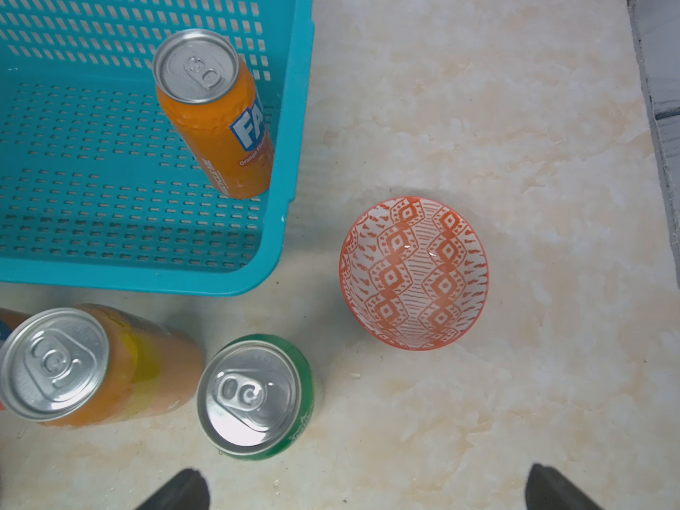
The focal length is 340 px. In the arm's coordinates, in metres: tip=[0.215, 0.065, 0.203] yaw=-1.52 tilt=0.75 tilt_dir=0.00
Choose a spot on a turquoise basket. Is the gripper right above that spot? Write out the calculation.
Turquoise basket: pixel (52, 183)
Where the gripper would land: (359, 415)
Gap right in the picture ≈ -0.288 m
Gap up in the picture ≈ 0.187 m
Picture right, in the arm's axes = (cos(yaw), sin(yaw)) = (cos(-1.52), sin(-1.52)) = (0.051, -0.999)
Picture up, in the arm's axes = (-sin(yaw), cos(yaw)) = (0.999, 0.051)
Move = gap right × picture right + gap up × picture up = -0.288 × (0.051, -0.999) + 0.187 × (0.999, 0.051) = (0.172, 0.297) m
Goal = tip + move = (0.215, 0.065) + (0.172, 0.297) = (0.387, 0.362) m
Distance to move = √(0.172² + 0.297²) = 0.343 m
Lined up (within 0.02 m)? 0.343 ≥ 0.02, so no
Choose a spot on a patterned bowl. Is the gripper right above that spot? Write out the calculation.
Patterned bowl: pixel (413, 269)
Where the gripper would land: (359, 415)
Gap right in the picture ≈ 0.047 m
Gap up in the picture ≈ 0.116 m
Picture right, in the arm's axes = (cos(yaw), sin(yaw)) = (cos(-1.52), sin(-1.52)) = (0.051, -0.999)
Picture up, in the arm's axes = (-sin(yaw), cos(yaw)) = (0.999, 0.051)
Move = gap right × picture right + gap up × picture up = 0.047 × (0.051, -0.999) + 0.116 × (0.999, 0.051) = (0.118, -0.041) m
Goal = tip + move = (0.215, 0.065) + (0.118, -0.041) = (0.333, 0.024) m
Distance to move = √(0.118² + (-0.041)²) = 0.125 m
Lined up (within 0.02 m)? 0.125 ≥ 0.02, so no
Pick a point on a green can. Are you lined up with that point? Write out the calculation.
Green can: pixel (260, 391)
Where the gripper would land: (359, 415)
Gap right in the picture ≈ -0.054 m
Gap up in the picture ≈ 0.019 m
Picture right, in the arm's axes = (cos(yaw), sin(yaw)) = (cos(-1.52), sin(-1.52)) = (0.051, -0.999)
Picture up, in the arm's axes = (-sin(yaw), cos(yaw)) = (0.999, 0.051)
Move = gap right × picture right + gap up × picture up = -0.054 × (0.051, -0.999) + 0.019 × (0.999, 0.051) = (0.016, 0.055) m
Goal = tip + move = (0.215, 0.065) + (0.016, 0.055) = (0.231, 0.120) m
Distance to move = √(0.016² + 0.055²) = 0.057 m
Lined up (within 0.02 m)? 0.057 ≥ 0.02, so no
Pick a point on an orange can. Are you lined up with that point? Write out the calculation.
Orange can: pixel (210, 100)
Where the gripper would land: (359, 415)
Gap right in the picture ≈ -0.101 m
Gap up in the picture ≈ 0.184 m
Picture right, in the arm's axes = (cos(yaw), sin(yaw)) = (cos(-1.52), sin(-1.52)) = (0.051, -0.999)
Picture up, in the arm's axes = (-sin(yaw), cos(yaw)) = (0.999, 0.051)
Move = gap right × picture right + gap up × picture up = -0.101 × (0.051, -0.999) + 0.184 × (0.999, 0.051) = (0.179, 0.110) m
Goal = tip + move = (0.215, 0.065) + (0.179, 0.110) = (0.394, 0.175) m
Distance to move = √(0.179² + 0.110²) = 0.210 m
Lined up (within 0.02 m)? 0.210 ≥ 0.02, so no
